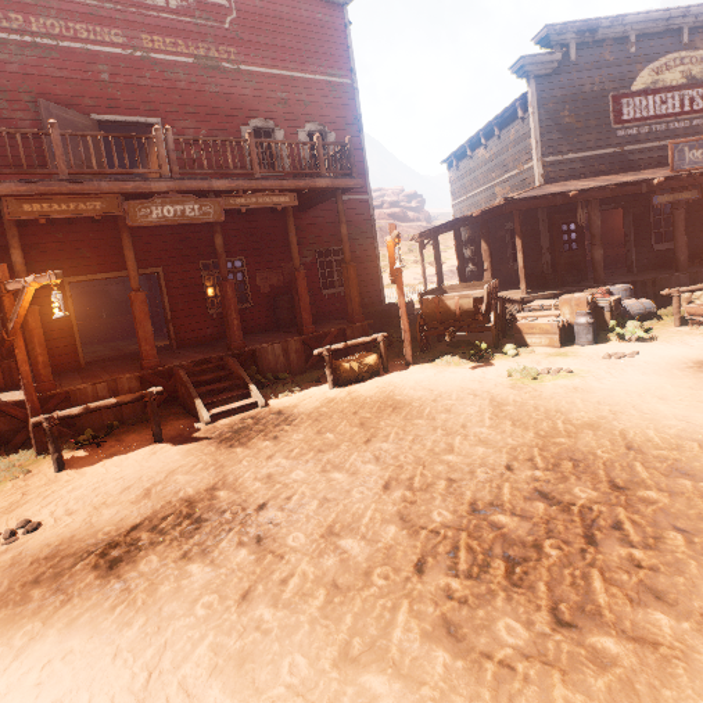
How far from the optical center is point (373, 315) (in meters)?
16.5

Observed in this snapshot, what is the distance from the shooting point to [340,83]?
1488 centimetres

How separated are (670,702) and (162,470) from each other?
5743mm

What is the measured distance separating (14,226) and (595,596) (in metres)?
9.94

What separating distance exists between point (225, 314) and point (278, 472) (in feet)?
18.1

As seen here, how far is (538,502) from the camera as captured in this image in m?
4.44

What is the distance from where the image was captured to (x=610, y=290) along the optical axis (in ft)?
41.9

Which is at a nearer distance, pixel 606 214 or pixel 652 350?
pixel 652 350

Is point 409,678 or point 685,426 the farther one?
point 685,426

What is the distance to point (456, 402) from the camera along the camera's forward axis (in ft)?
25.3

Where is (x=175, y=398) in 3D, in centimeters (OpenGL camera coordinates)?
(-398, -104, -976)

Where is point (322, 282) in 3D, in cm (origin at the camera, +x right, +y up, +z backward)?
(-106, 242, -1517)

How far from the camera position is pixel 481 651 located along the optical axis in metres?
2.92

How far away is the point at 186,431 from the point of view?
7.89m

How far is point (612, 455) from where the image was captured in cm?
521

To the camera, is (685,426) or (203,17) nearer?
(685,426)

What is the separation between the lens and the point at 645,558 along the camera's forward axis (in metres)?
3.58

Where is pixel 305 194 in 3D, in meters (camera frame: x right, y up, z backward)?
(-1.29, 4.33, -11.91)

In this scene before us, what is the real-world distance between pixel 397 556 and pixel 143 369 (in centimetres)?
732

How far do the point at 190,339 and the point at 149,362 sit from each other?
10.8 feet

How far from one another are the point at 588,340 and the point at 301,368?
22.0 ft

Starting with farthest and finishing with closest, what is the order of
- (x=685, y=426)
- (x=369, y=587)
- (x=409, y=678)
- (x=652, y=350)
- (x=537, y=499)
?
(x=652, y=350) > (x=685, y=426) > (x=537, y=499) > (x=369, y=587) > (x=409, y=678)

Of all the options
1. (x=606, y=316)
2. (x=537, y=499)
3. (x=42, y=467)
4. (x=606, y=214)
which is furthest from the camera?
(x=606, y=214)
